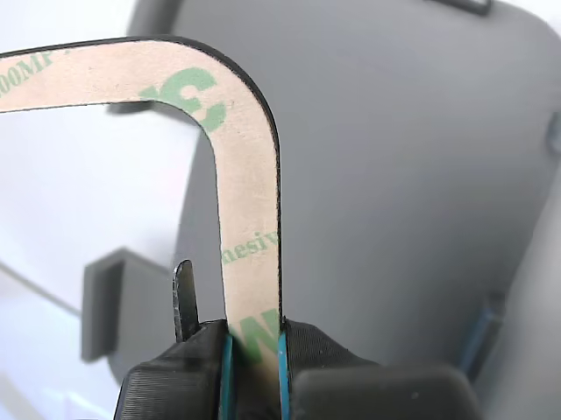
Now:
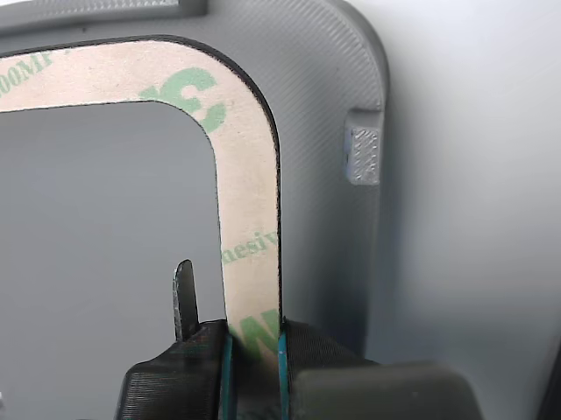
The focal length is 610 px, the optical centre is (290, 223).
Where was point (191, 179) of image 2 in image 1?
[434, 119]
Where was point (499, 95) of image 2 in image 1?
out of view
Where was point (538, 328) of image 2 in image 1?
out of view
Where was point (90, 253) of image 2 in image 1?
[331, 150]
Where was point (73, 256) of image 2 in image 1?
[314, 149]
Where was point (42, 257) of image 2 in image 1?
[284, 143]
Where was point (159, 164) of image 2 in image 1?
[414, 101]
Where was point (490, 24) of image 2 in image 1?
out of view
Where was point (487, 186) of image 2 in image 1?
out of view
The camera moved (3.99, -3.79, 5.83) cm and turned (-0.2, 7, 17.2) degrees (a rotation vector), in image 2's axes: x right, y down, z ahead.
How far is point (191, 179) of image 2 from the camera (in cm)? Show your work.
Same point in image 1: (434, 119)
Lens distortion: too large to triangulate
Depth by eye ≈ 16.3 cm
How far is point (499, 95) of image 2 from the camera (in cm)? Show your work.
Same point in image 1: out of view, so can't triangulate
Depth by eye ≈ 18.3 cm
